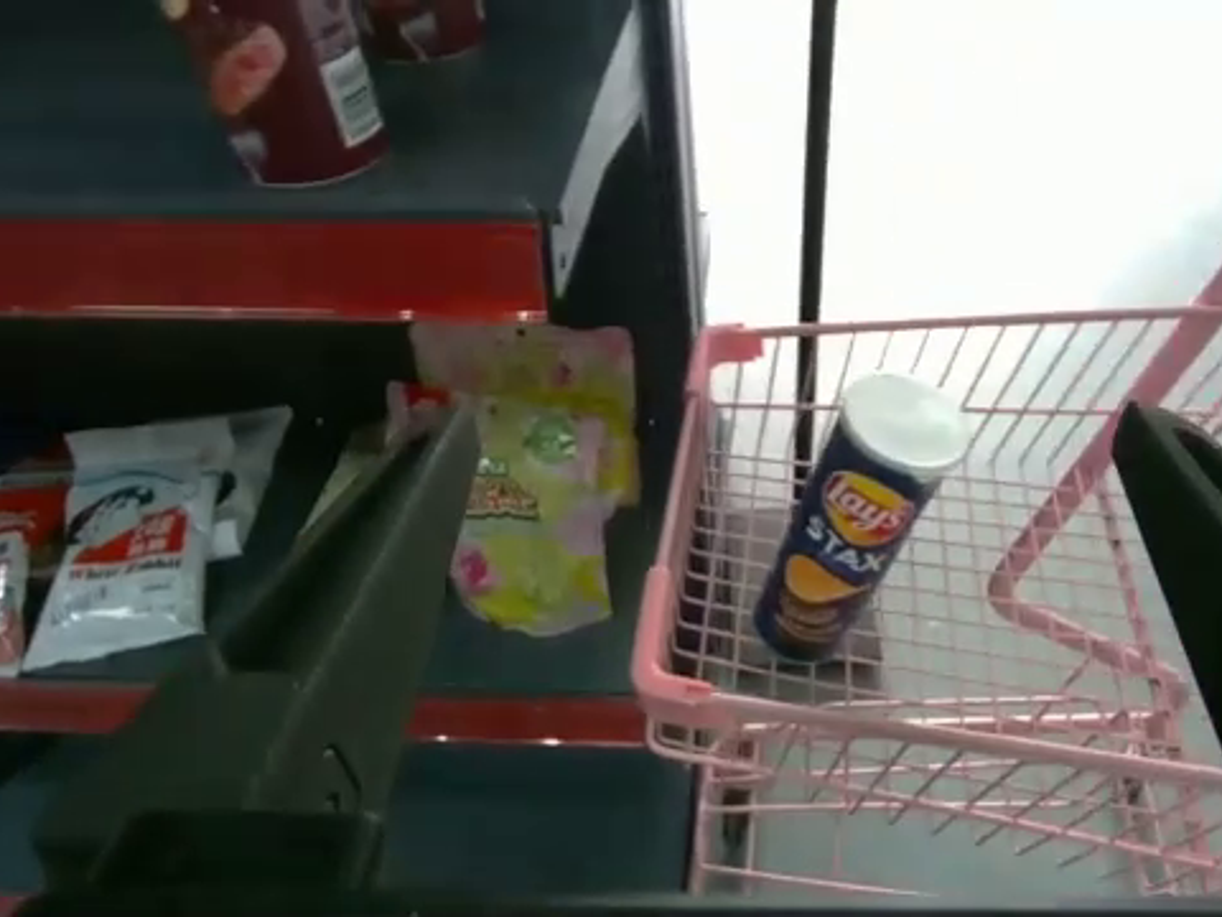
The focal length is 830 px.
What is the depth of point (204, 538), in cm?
71.0
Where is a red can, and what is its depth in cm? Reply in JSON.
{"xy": [276, 47], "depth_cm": 31.1}
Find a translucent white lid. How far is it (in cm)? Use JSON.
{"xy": [902, 421], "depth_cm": 41.7}
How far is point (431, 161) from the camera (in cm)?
35.9
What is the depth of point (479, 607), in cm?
66.6
